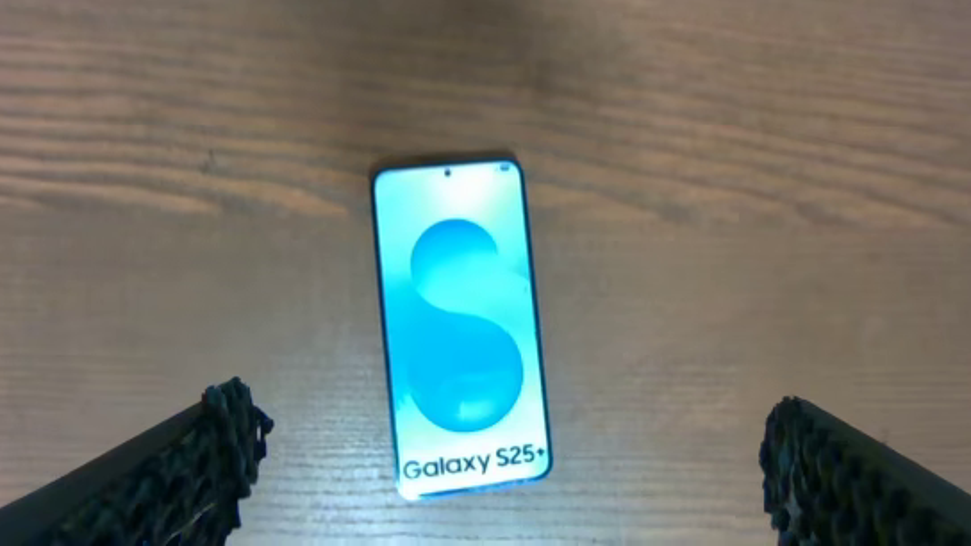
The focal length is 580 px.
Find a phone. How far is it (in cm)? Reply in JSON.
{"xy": [448, 200], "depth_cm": 28.4}
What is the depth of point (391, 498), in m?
0.28
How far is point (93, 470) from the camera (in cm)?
6.7
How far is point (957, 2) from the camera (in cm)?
34.9
